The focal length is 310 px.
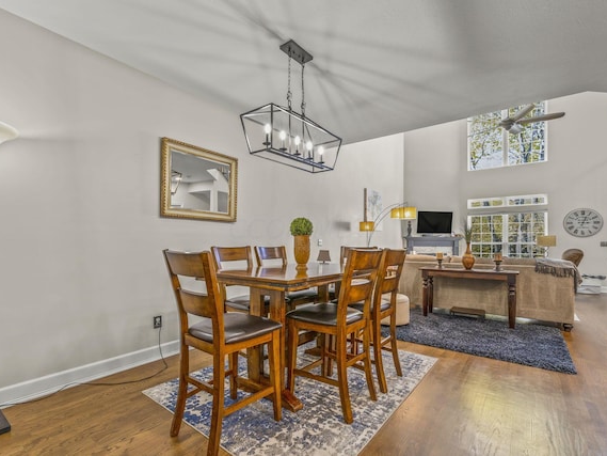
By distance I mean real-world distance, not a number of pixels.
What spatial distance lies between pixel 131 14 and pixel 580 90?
3.72 meters

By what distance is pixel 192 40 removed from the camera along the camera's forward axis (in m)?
2.23

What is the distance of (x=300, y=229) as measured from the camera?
2393 mm

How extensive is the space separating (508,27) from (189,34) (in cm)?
212

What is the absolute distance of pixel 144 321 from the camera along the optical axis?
2628 millimetres

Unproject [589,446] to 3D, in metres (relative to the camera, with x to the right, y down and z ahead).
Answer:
(1.39, 1.07, 1.57)

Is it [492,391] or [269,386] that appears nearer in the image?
[269,386]

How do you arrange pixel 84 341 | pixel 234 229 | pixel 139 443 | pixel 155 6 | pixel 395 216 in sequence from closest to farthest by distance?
1. pixel 139 443
2. pixel 155 6
3. pixel 84 341
4. pixel 234 229
5. pixel 395 216

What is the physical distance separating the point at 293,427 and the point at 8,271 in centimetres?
198

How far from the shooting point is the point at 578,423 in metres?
1.77

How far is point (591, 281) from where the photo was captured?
668 cm

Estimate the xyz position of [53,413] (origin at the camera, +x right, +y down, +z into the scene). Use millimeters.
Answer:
(-1467, 1090, 1813)

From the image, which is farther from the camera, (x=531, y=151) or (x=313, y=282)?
(x=531, y=151)

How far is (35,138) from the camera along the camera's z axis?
6.72 ft

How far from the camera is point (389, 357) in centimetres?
275

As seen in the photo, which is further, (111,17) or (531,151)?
(531,151)

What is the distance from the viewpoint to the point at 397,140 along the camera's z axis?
27.7 feet

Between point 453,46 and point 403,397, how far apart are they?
2437 millimetres

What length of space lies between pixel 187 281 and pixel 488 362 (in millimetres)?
2735

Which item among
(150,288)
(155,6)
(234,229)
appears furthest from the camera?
(234,229)

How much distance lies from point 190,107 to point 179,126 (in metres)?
0.24

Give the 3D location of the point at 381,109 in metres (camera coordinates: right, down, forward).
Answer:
(0.84, -1.28, 3.41)

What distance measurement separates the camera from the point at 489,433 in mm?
1677
